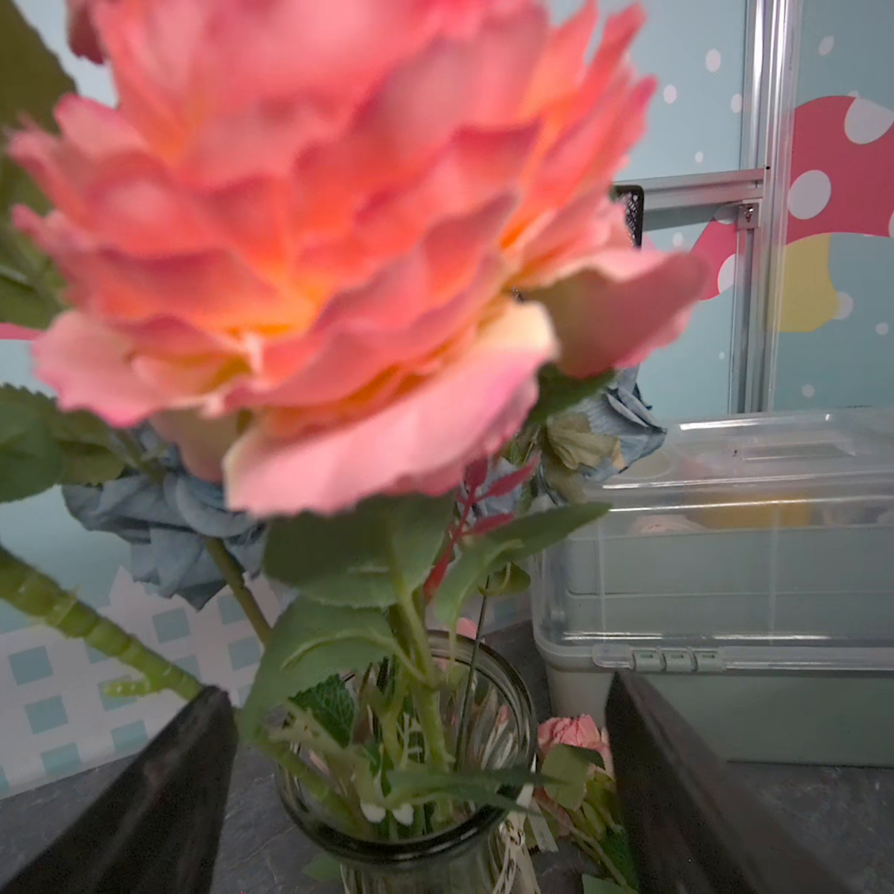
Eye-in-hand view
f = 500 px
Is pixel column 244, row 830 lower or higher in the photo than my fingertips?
Lower.

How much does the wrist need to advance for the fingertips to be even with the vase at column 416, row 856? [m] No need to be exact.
Approximately 0.02m.

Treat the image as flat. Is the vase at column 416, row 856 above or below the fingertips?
Below.

